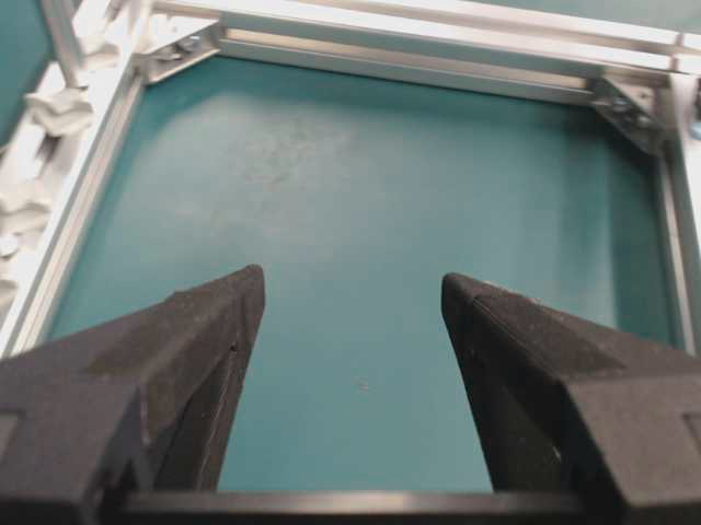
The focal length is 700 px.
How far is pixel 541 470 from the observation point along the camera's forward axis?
108 mm

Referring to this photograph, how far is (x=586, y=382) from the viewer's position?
8.0 cm

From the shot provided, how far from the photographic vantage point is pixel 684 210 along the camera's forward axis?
0.284 m

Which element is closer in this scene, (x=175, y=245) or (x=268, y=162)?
(x=175, y=245)

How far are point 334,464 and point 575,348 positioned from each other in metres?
0.161

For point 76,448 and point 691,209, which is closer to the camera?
point 76,448

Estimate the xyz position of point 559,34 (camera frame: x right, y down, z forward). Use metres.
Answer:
(0.101, -0.103, 0.318)

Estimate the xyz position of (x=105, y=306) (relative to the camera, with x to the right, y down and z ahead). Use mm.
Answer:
(-87, 18, 262)

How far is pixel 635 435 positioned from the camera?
2.79 inches

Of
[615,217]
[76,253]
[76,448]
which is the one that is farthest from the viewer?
[615,217]

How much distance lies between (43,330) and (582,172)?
0.235 m

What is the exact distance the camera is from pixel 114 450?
0.230ft

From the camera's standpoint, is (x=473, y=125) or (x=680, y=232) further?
(x=473, y=125)

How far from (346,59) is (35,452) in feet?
0.933

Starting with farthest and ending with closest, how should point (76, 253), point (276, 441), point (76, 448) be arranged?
point (76, 253) → point (276, 441) → point (76, 448)

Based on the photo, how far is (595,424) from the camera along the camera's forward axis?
0.238 ft

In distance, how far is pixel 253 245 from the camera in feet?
0.922

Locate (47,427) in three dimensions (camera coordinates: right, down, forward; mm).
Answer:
(-30, 17, 70)

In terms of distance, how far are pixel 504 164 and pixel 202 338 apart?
0.238 metres

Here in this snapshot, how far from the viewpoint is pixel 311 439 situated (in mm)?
242

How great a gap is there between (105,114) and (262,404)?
13.0cm

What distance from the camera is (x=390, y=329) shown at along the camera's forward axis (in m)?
0.266

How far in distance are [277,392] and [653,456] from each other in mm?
191
